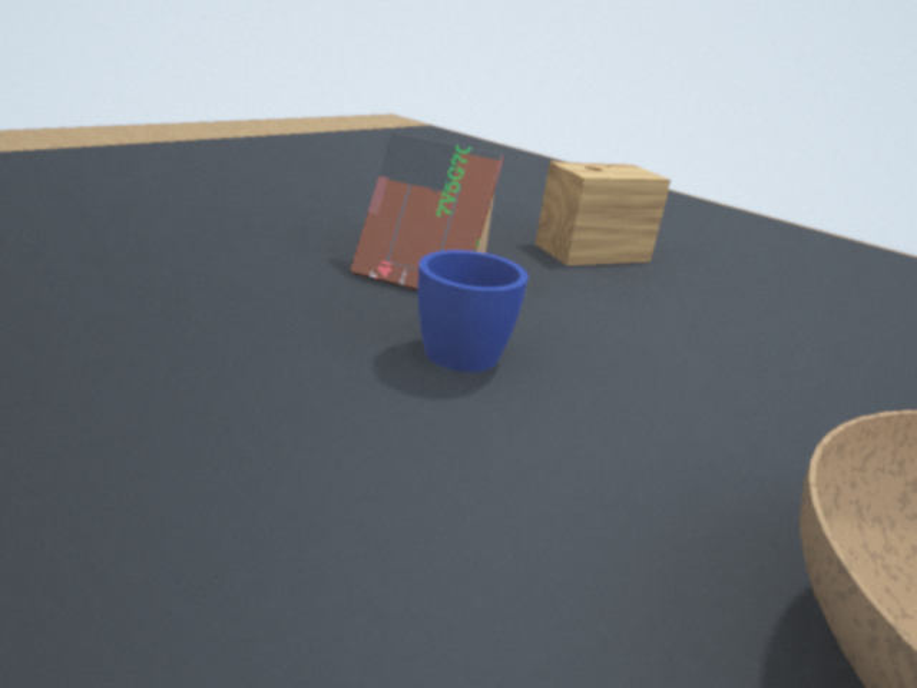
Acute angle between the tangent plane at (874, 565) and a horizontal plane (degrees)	36°
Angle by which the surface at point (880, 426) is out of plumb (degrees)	3°
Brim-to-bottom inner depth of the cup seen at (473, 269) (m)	0.039 m
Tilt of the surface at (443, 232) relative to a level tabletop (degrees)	59°
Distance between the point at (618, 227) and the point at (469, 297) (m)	0.205 m
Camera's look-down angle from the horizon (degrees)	26°
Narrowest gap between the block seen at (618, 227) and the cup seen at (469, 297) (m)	0.133 m
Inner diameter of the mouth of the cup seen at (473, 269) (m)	0.040 m
